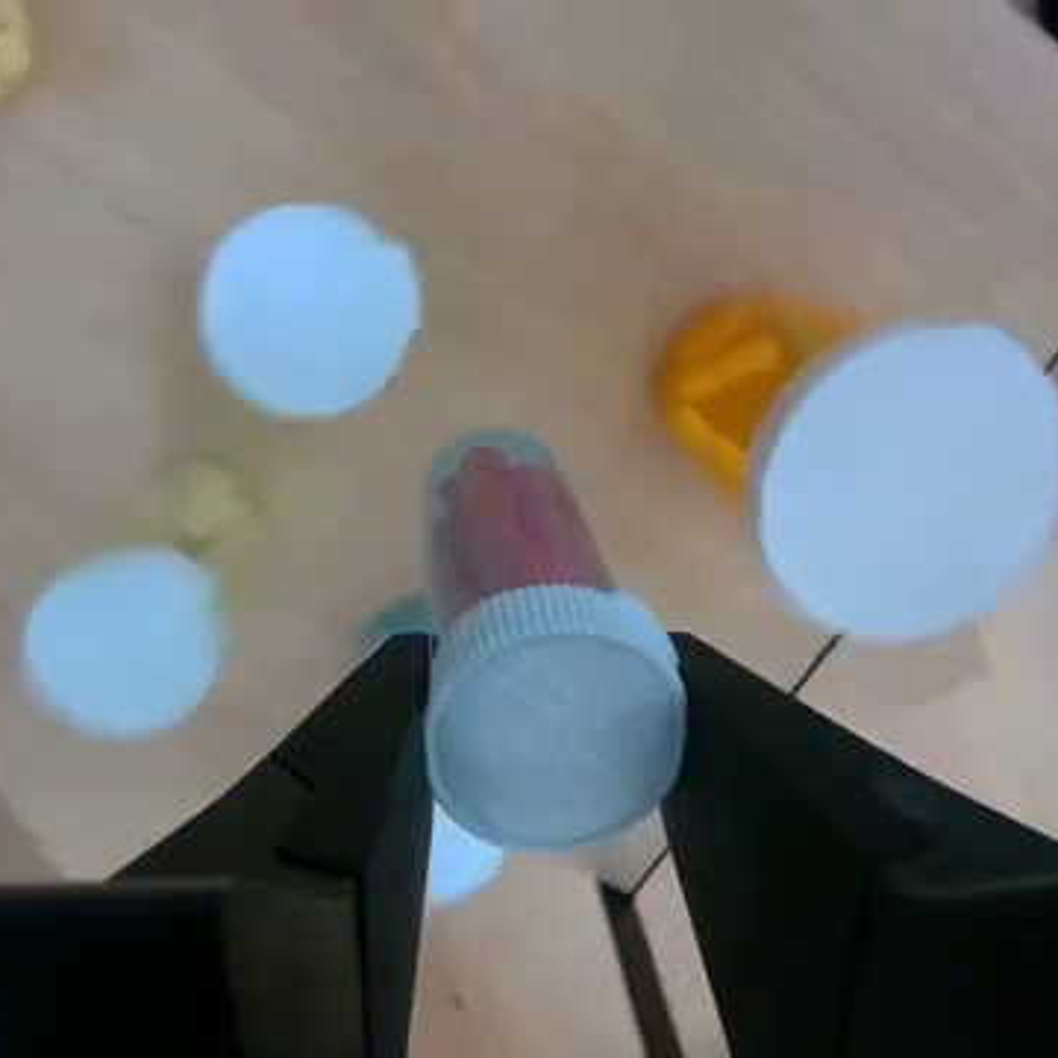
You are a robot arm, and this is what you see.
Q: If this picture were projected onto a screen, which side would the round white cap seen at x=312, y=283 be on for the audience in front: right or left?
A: Left
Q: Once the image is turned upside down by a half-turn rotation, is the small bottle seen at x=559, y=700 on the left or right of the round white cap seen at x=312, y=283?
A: Left
